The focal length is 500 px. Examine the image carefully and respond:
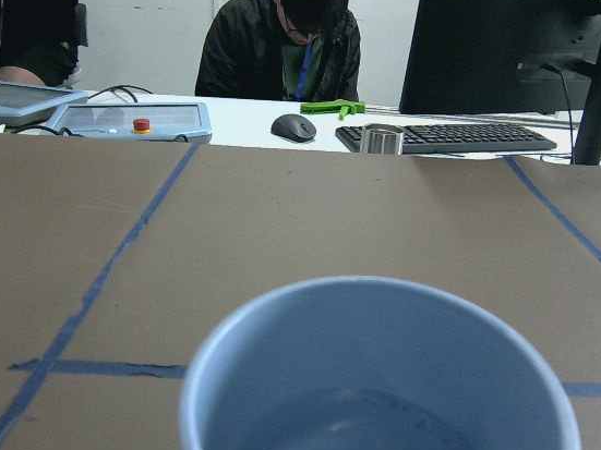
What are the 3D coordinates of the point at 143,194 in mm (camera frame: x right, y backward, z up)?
(-156, -504, 30)

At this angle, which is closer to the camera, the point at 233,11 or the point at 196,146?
the point at 196,146

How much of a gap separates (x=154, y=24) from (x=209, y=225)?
2228 millimetres

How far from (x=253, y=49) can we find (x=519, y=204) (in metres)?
1.082

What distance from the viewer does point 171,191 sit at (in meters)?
0.513

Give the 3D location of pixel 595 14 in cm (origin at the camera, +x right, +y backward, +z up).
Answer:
(41.8, -70.0, 29.9)

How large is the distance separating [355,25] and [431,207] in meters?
1.125

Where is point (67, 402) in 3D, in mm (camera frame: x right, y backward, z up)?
(-120, -264, -92)

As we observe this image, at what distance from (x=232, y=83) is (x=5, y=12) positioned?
0.685m

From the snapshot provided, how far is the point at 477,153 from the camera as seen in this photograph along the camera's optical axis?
3.288ft

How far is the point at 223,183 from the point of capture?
537 millimetres

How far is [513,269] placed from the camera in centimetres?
40.7

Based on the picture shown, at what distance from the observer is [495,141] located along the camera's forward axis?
1.019m

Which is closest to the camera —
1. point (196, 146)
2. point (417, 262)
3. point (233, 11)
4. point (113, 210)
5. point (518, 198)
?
point (417, 262)

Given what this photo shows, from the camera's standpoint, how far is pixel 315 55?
57.57 inches

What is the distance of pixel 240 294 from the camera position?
35.8 centimetres

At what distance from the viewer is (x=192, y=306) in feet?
1.126

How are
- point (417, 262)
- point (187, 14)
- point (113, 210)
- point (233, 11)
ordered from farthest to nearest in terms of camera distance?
point (187, 14), point (233, 11), point (113, 210), point (417, 262)

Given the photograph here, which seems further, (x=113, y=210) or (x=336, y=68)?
(x=336, y=68)

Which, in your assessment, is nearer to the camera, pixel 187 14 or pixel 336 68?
pixel 336 68

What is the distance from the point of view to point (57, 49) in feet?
4.986

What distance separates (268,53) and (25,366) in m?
1.280

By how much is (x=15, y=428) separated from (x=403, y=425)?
18.5 centimetres
